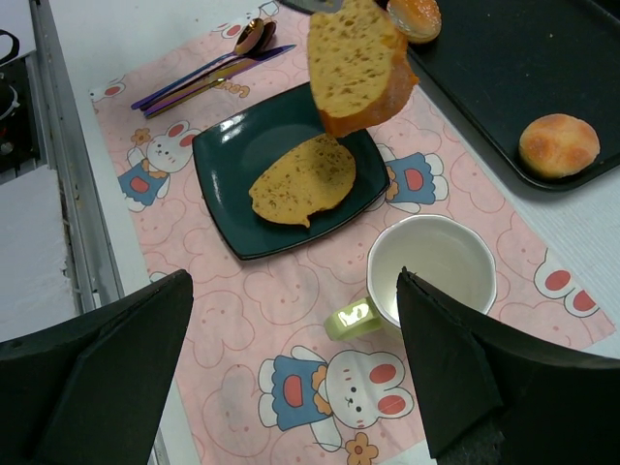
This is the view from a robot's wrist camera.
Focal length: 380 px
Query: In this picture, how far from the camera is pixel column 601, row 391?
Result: approximately 2.0 in
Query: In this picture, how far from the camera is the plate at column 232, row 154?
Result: approximately 16.6 in
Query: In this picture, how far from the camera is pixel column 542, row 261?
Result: approximately 13.4 in
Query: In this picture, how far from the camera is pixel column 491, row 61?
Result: approximately 16.9 in
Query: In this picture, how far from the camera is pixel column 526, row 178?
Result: approximately 13.7 in
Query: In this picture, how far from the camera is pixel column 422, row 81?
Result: approximately 17.2 in
